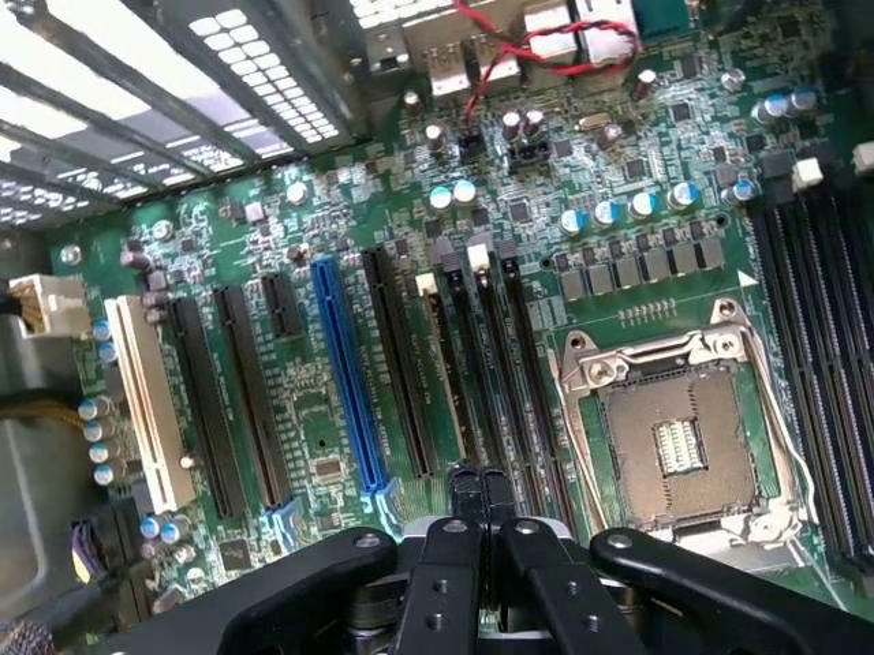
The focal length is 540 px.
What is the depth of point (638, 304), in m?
0.202
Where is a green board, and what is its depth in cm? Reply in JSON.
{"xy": [369, 190], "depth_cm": 21.1}
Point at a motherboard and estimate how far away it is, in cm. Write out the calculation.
Position in the image: (526, 287)
Opposite edges: (91, 317), (782, 309)
Size in the image = √((782 - 91)² + (317 - 309)²) = 691 px
Real size ≈ 27.1 cm
Distance = focal length × real size / size in the image = 540 × 27.1 / 691 = 21.2 cm
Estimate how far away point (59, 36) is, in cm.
11.5
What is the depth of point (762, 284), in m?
0.198
